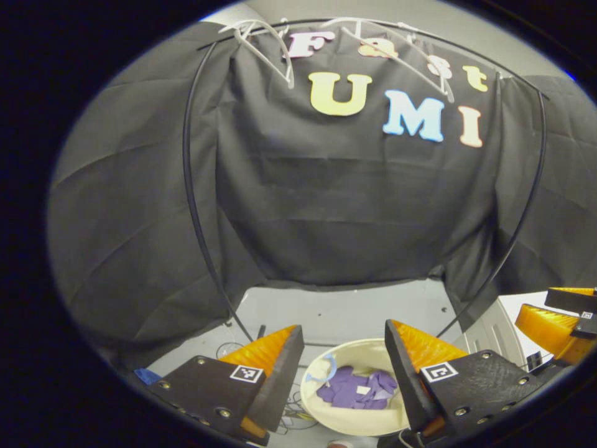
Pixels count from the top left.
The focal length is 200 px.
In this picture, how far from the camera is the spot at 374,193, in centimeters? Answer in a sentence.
In camera coordinates, the spot at 374,193 has a depth of 87.6 centimeters.

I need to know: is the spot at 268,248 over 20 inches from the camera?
yes

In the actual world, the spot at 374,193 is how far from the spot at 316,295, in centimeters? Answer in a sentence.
The actual distance between the spot at 374,193 and the spot at 316,295 is close to 73.2 centimeters.

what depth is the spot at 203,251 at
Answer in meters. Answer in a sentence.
The estimated depth of the spot at 203,251 from the camera is 0.444 meters.

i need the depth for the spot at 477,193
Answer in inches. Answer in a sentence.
The spot at 477,193 is at a depth of 29.3 inches.

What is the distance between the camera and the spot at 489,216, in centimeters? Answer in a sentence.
The z-distance from the camera to the spot at 489,216 is 74.1 centimeters.

